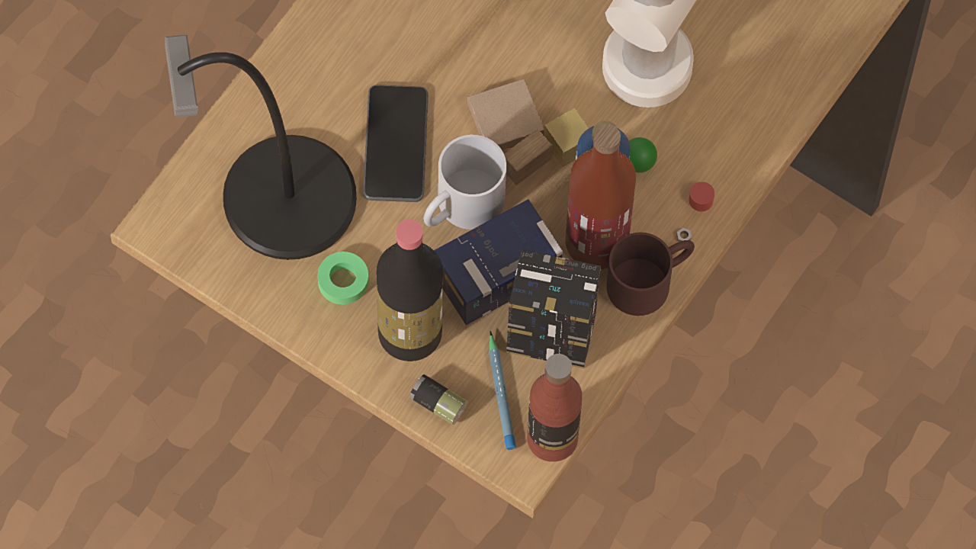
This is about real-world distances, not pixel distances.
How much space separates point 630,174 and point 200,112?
1209 mm

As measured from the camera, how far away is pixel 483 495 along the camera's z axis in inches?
223.02

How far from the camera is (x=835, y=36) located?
5112mm

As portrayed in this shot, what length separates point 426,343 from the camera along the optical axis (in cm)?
490.2

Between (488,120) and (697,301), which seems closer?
(488,120)

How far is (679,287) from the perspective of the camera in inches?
196.12

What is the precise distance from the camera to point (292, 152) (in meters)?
5.02

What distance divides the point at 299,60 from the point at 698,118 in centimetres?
49.0

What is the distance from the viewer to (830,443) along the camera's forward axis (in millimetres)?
5701

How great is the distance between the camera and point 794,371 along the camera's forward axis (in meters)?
5.74

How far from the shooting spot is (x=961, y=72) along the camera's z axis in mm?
5918

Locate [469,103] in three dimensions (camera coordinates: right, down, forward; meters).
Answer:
(-0.023, -0.207, 5.054)

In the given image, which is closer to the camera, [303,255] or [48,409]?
[303,255]

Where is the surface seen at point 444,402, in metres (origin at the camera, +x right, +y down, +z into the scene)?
(-0.050, 0.150, 4.886)

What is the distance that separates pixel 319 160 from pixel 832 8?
2.167 feet

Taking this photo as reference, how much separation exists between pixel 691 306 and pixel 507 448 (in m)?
0.93

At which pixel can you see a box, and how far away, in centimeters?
(552, 307), 479.9 centimeters
